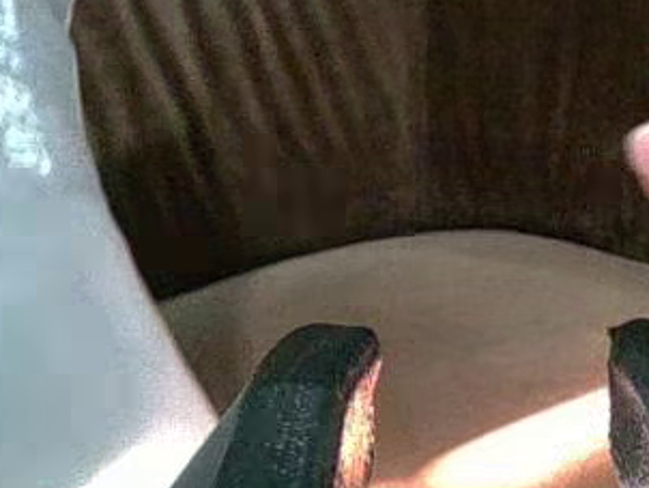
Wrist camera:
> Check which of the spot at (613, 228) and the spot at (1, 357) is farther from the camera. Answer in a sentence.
The spot at (613, 228) is deeper.
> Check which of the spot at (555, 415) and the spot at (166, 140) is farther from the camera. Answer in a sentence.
The spot at (166, 140) is deeper.
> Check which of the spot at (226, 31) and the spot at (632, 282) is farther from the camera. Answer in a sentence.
The spot at (226, 31) is deeper.
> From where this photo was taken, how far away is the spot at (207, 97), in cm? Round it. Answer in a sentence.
Its depth is about 69 centimetres.
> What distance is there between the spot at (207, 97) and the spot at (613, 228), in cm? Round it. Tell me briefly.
Estimated: 33 centimetres.
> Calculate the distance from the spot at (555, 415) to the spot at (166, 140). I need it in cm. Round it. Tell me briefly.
Looks like 38 centimetres.
